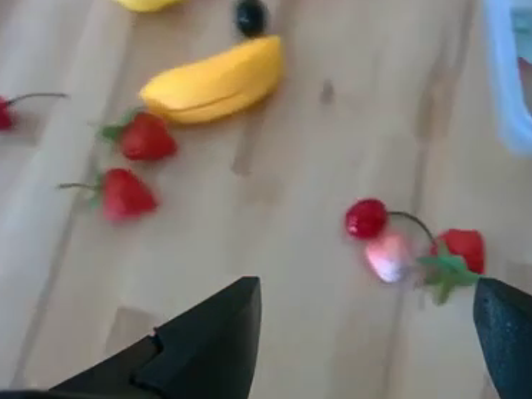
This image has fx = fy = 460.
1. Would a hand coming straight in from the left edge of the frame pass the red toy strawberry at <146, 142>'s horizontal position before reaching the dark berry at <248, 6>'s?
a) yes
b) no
a
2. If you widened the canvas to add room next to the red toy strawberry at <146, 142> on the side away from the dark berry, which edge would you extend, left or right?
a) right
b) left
b
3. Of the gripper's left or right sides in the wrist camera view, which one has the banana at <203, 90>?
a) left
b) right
a
